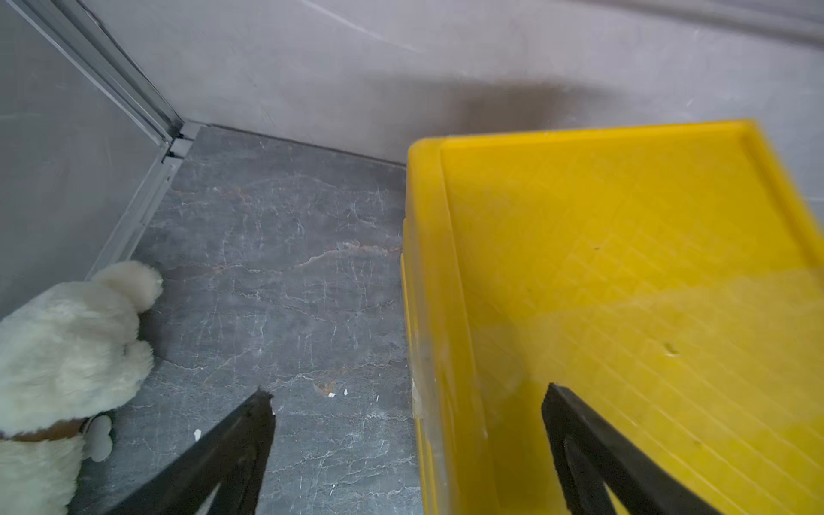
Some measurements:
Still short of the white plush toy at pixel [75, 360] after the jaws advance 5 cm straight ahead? Yes
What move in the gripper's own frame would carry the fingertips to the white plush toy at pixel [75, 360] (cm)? Shift 25.2 cm to the left, 8.1 cm down and 9.5 cm forward.
